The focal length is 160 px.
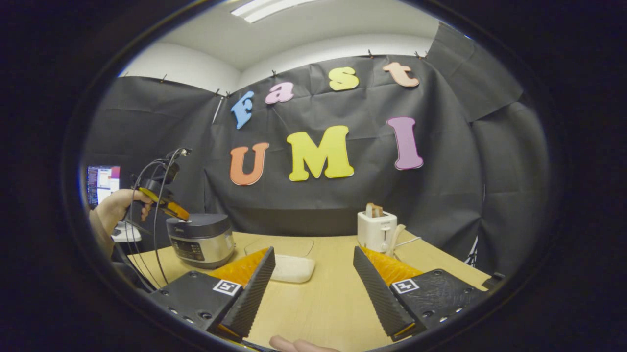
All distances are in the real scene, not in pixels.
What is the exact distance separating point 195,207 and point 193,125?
0.726 metres

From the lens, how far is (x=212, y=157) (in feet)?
3.410

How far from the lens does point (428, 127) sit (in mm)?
605

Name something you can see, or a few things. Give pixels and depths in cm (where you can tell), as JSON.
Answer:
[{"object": "glasses case", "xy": [291, 267]}, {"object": "toaster", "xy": [375, 229], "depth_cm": 51.8}, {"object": "monitor", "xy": [103, 179]}, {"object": "rice cooker", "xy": [201, 239], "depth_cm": 39.5}]

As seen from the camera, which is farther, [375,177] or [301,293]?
[375,177]

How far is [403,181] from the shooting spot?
0.692 metres

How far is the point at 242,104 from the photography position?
3.324 feet

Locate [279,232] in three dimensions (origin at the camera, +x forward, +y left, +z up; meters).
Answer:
(0.907, 0.179, -0.277)

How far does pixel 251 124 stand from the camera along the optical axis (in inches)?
38.94

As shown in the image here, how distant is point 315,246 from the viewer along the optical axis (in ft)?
2.279

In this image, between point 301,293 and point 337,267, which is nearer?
point 301,293

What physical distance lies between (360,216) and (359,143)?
0.403 meters

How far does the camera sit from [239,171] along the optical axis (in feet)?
3.250

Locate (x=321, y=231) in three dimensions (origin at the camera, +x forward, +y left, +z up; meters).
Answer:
(0.832, -0.062, -0.241)

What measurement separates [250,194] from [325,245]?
573 mm

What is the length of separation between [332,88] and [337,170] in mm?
593

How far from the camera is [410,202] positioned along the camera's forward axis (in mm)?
705

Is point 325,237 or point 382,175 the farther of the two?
point 325,237
